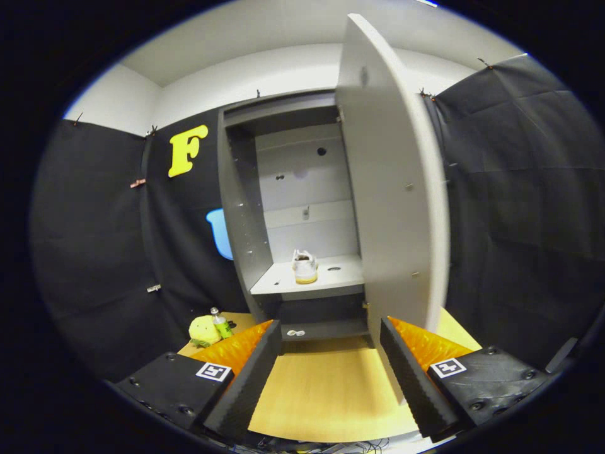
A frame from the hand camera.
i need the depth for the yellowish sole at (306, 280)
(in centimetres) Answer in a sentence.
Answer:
The distance from the camera to the yellowish sole at (306, 280) is 54.2 centimetres.
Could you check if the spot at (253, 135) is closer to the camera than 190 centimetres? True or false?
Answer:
true
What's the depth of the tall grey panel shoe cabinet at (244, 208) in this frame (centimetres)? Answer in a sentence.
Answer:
The camera depth at the tall grey panel shoe cabinet at (244, 208) is 64.2 centimetres.
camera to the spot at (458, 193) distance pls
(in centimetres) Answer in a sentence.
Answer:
Measured from the camera, the spot at (458, 193) is 91.1 centimetres away.
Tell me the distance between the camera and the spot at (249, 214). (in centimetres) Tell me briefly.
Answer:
The spot at (249, 214) is at a depth of 66.8 centimetres.
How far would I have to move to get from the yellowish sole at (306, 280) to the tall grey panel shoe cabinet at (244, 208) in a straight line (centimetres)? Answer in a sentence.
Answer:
Measured in 3D, the distance from the yellowish sole at (306, 280) to the tall grey panel shoe cabinet at (244, 208) is 32.1 centimetres.
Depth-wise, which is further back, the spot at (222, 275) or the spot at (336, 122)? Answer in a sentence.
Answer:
In terms of distance to the camera, between the spot at (222, 275) and the spot at (336, 122) the larger belongs to the spot at (222, 275).
